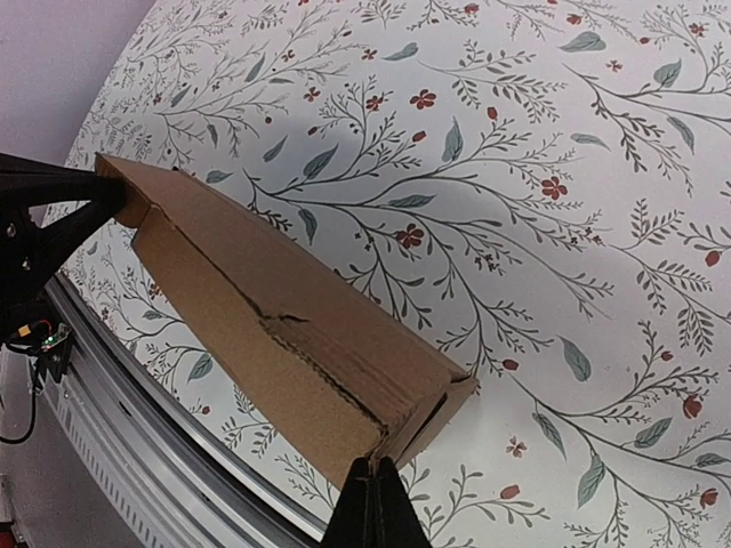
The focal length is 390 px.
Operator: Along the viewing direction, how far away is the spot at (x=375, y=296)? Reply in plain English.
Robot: From the lens, the spot at (x=375, y=296) is about 228mm away.
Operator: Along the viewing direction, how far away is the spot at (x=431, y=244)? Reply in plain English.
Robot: From the lens, the spot at (x=431, y=244) is about 221mm away.
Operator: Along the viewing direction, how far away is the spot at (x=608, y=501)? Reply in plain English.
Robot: From the lens, the spot at (x=608, y=501) is about 153mm away.
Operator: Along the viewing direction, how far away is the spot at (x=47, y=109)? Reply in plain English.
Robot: From the lens, the spot at (x=47, y=109) is about 446mm away.
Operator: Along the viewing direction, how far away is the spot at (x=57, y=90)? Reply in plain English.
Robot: From the lens, the spot at (x=57, y=90) is about 450mm away.
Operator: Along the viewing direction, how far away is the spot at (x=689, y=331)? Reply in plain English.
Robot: From the lens, the spot at (x=689, y=331) is about 154mm away.
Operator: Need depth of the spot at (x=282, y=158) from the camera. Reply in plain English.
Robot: From the viewpoint of this photo, the spot at (x=282, y=158) is 280mm away.
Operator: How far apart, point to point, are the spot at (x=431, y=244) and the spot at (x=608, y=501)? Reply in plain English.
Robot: In the real scene, the spot at (x=431, y=244) and the spot at (x=608, y=501) are separated by 177mm, point to point.
